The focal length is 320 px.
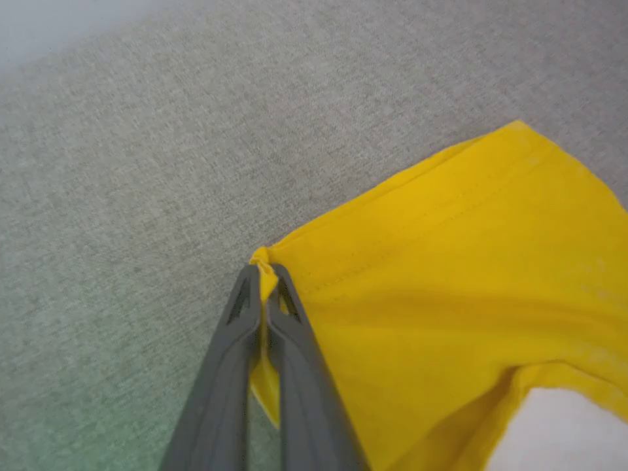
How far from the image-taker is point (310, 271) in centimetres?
10.8

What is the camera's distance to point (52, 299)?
9.1cm

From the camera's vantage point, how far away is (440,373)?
0.336ft

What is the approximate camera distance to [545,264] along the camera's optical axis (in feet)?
0.405

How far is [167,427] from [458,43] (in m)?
0.193

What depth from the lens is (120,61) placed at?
0.129m

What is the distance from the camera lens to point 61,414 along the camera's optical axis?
0.082 metres

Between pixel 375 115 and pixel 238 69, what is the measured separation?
6.1 cm

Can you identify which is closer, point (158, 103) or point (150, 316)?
point (150, 316)

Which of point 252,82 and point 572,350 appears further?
point 252,82

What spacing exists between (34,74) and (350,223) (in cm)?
14.6

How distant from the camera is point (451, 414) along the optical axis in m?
0.100

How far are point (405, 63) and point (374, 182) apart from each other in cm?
6.4

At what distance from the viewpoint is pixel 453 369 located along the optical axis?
0.338 feet

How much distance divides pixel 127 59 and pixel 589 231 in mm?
199

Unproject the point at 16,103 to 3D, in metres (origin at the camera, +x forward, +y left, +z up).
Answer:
(0.114, 0.121, 0.054)

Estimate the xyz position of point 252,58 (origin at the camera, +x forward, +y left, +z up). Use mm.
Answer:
(137, 27, 78)

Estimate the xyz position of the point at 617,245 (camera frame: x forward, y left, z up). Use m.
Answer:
(0.130, -0.113, -0.004)

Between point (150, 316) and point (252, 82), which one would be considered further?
point (252, 82)

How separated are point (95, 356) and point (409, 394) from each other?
0.307 ft

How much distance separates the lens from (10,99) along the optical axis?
0.377ft
